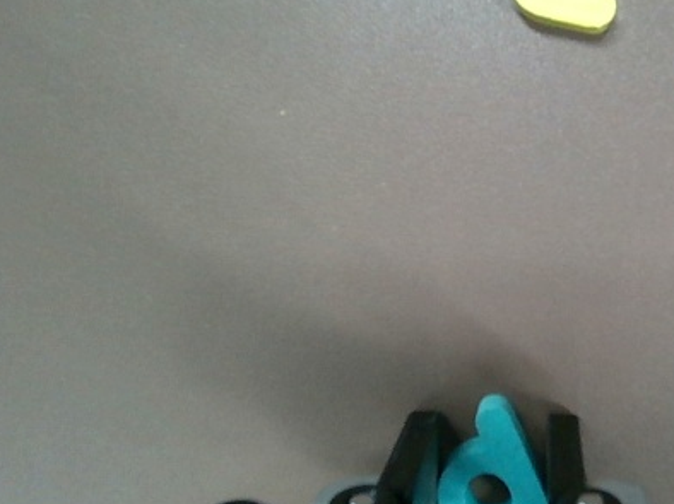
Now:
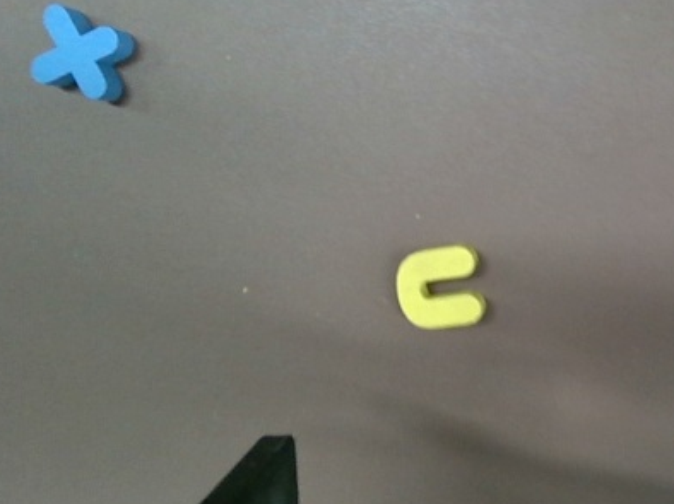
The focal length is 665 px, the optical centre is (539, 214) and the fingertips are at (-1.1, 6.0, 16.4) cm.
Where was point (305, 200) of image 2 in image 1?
out of view
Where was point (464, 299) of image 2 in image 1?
out of view
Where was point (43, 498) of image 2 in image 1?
out of view
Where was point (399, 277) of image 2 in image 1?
out of view
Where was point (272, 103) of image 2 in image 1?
out of view
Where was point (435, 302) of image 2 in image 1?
out of view
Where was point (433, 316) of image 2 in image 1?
[547, 4]
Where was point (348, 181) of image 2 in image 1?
out of view
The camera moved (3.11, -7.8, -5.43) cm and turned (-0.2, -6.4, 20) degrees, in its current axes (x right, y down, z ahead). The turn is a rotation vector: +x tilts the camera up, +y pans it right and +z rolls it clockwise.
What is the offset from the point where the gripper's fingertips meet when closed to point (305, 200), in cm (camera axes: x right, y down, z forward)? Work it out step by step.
In image 1: out of view, so can't triangulate
Estimated depth ≈ 20.3 cm
Right of the camera = (x - centre x) × depth / focal length = (305 - 539) × 20.3 / 665 = -7.1 cm
Down from the camera = (y - centre y) × depth / focal length = (200 - 214) × 20.3 / 665 = -0.4 cm
Offset = (right, down, depth) - fingertips = (-7.1, -0.4, 20.3) - (-1.1, 6.0, 16.4) = (-6.0, -6.4, 3.9) cm
Would closing now pinch that exact spot? no
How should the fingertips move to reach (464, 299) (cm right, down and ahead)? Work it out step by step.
In image 1: out of view, so can't triangulate
Estimated depth ≈ 19.6 cm
Right of the camera = (x - centre x) × depth / focal length = (464 - 539) × 19.6 / 665 = -2.2 cm
Down from the camera = (y - centre y) × depth / focal length = (299 - 214) × 19.6 / 665 = 2.5 cm
Offset = (right, down, depth) - fingertips = (-2.2, 2.5, 19.6) - (-1.1, 6.0, 16.4) = (-1.1, -3.5, 3.2) cm
Would closing now pinch that exact spot? no
